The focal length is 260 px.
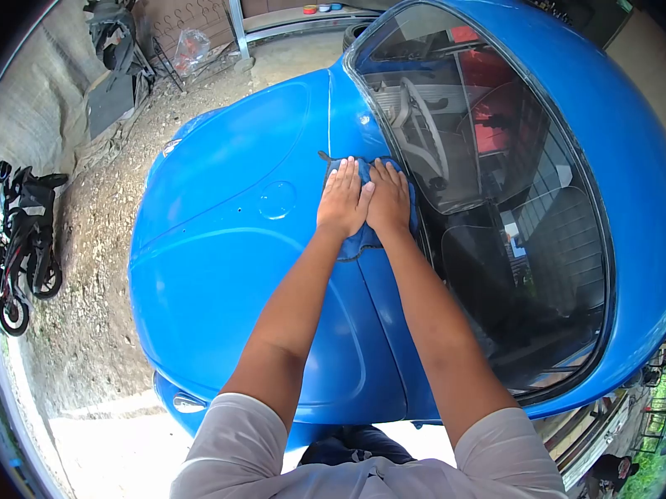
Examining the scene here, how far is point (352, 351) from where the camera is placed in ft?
1.679

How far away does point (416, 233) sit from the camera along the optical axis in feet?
1.639

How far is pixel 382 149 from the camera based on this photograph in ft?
1.842

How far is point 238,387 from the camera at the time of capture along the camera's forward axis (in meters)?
0.248

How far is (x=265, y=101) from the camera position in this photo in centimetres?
70.9

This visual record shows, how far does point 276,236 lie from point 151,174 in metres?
0.849

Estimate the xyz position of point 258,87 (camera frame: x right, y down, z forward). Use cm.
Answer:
(-63.4, -134.6, 175.0)

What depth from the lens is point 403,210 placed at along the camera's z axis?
48.5 cm

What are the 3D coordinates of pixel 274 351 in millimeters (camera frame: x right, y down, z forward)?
(-71, 121, 283)

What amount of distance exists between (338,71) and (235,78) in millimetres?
1690

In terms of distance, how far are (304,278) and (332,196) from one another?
0.222 m

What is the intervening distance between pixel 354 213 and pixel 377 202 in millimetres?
50

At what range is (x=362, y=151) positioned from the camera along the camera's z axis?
565 mm

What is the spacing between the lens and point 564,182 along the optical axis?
25.8cm

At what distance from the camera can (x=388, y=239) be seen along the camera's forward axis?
1.511 feet

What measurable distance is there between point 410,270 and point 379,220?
0.424 ft

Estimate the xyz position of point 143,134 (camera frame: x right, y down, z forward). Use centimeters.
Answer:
(-172.8, -105.1, 166.1)

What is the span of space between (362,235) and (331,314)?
187 mm
